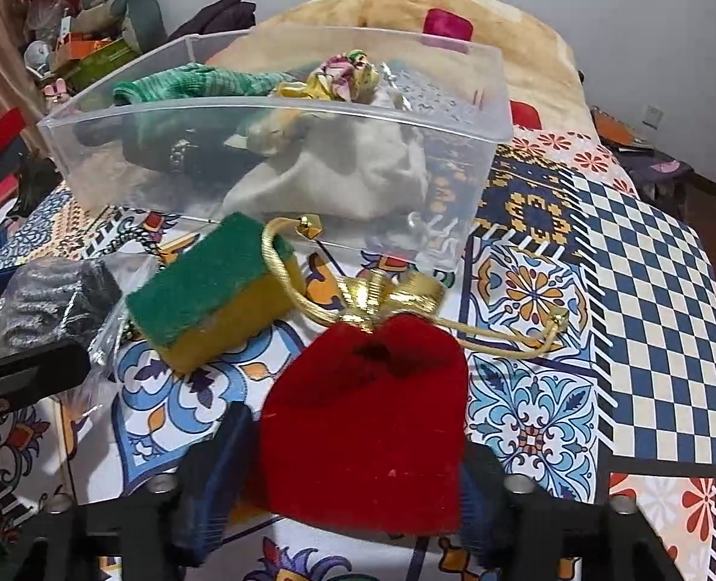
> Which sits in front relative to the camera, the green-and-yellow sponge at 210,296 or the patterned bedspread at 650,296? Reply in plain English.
Between the green-and-yellow sponge at 210,296 and the patterned bedspread at 650,296, the one more in the foreground is the green-and-yellow sponge.
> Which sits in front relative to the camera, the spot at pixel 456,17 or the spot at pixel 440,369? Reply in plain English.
Between the spot at pixel 456,17 and the spot at pixel 440,369, the one more in the foreground is the spot at pixel 440,369.
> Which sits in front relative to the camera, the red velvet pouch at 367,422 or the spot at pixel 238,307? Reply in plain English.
Between the red velvet pouch at 367,422 and the spot at pixel 238,307, the one more in the foreground is the red velvet pouch at 367,422.
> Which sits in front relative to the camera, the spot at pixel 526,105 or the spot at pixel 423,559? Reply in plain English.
Between the spot at pixel 526,105 and the spot at pixel 423,559, the one more in the foreground is the spot at pixel 423,559.
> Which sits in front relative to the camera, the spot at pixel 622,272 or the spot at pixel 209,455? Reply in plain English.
Between the spot at pixel 622,272 and the spot at pixel 209,455, the one more in the foreground is the spot at pixel 209,455.
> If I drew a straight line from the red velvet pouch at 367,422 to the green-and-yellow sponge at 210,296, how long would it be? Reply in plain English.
The red velvet pouch at 367,422 and the green-and-yellow sponge at 210,296 are 3 in apart.
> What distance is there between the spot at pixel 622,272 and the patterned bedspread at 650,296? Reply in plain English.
The segment joining the spot at pixel 622,272 and the patterned bedspread at 650,296 has a length of 1 in.
